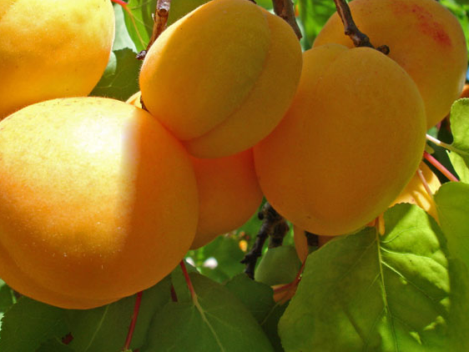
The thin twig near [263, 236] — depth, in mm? 269 millimeters.
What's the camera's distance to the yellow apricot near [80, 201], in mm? 176 millimeters.
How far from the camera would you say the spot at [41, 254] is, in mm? 178 millimeters.
